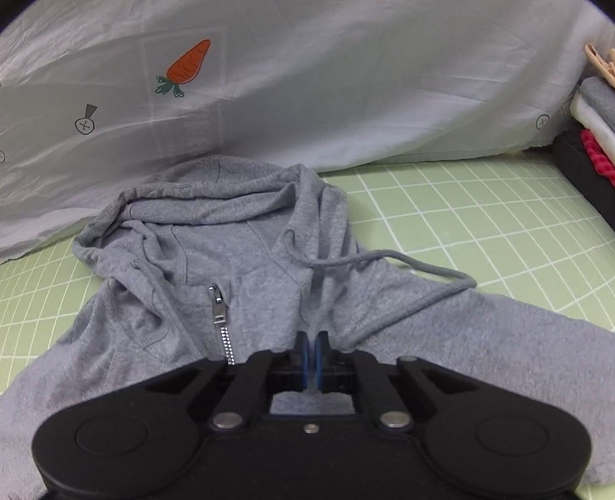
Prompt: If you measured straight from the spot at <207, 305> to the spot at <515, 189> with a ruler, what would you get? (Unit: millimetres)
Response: 370 mm

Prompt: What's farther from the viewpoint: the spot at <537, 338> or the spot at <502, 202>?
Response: the spot at <502, 202>

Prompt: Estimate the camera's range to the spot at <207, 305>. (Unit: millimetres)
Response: 191 mm

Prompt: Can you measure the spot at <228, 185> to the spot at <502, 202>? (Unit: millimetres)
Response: 302 mm

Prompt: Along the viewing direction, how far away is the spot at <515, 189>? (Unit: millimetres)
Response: 291 mm

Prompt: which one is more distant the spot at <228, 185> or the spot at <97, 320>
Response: the spot at <228, 185>

